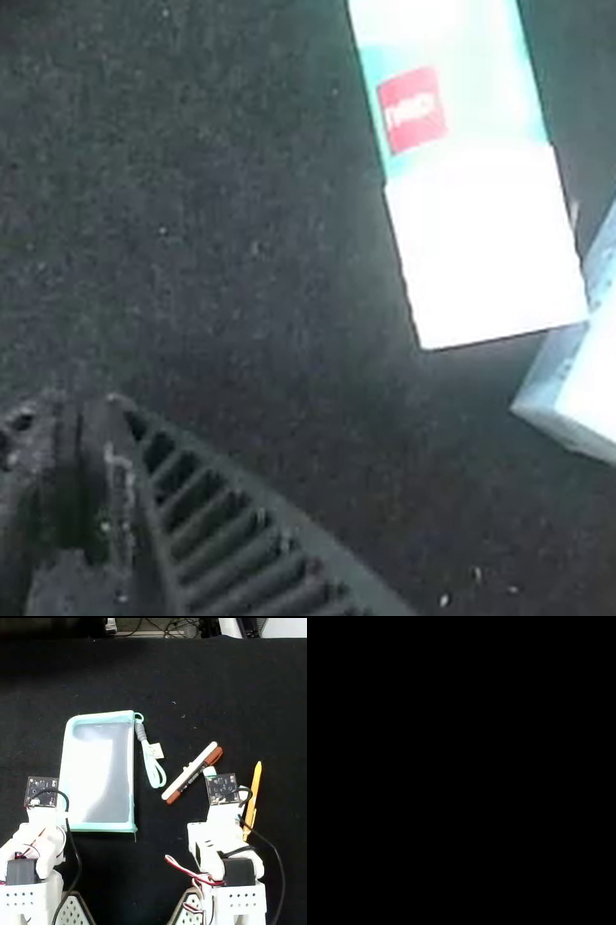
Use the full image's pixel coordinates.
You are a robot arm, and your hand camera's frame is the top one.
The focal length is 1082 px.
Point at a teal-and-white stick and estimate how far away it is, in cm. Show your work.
Pixel: (436, 34)
Edges: (355, 39), (515, 4)
Size in the image = √((515 - 355)² + (39 - 4)²) = 164 px
True size ≈ 1.8 cm
Distance = focal length × true size / size in the image = 1082 × 1.8 / 164 = 11.9 cm
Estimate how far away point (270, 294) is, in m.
0.14
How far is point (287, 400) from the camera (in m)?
0.14
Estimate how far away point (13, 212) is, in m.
0.14
